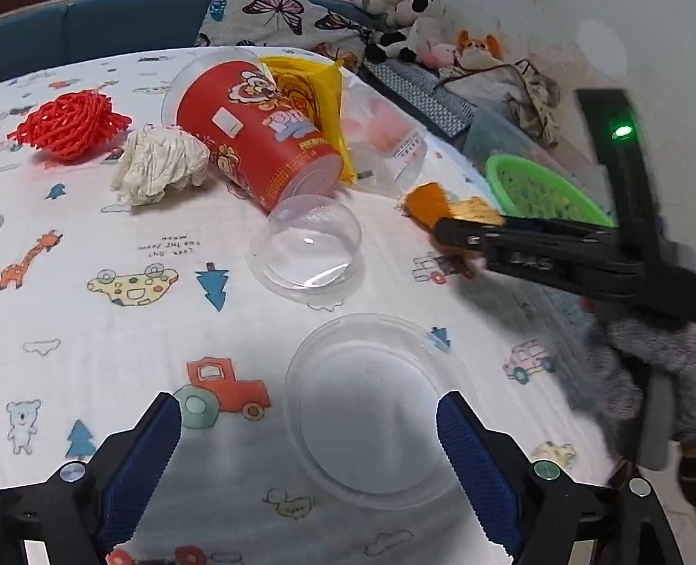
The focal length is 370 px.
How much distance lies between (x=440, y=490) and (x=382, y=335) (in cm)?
8.9

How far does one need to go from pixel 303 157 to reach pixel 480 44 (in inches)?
48.39

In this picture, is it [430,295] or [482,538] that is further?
[430,295]

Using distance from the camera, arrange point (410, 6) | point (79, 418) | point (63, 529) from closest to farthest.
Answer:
point (63, 529) → point (79, 418) → point (410, 6)

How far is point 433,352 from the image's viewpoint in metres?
0.204

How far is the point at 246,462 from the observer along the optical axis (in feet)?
0.448

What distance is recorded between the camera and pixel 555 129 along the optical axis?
903 mm

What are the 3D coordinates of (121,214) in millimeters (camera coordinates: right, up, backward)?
(-144, 45, -202)

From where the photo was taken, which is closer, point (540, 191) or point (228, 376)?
point (228, 376)

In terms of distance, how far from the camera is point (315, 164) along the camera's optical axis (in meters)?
0.203

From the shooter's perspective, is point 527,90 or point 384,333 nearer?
point 384,333

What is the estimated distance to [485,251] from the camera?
0.610 feet

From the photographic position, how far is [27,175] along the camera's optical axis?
0.201m

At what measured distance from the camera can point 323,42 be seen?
1.083m

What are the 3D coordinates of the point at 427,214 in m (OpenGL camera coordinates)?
(0.058, 0.050, -0.263)

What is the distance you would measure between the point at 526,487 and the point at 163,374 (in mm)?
149

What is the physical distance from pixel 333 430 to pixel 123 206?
0.190m

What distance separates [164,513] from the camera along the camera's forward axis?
0.111 meters

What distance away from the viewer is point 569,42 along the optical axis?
0.807 m

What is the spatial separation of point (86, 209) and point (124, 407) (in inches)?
5.65

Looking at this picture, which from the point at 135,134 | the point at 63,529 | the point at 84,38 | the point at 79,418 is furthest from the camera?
the point at 84,38

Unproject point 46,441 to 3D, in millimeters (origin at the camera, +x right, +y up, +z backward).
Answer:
(-127, -68, -108)

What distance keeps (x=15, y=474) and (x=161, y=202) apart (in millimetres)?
187
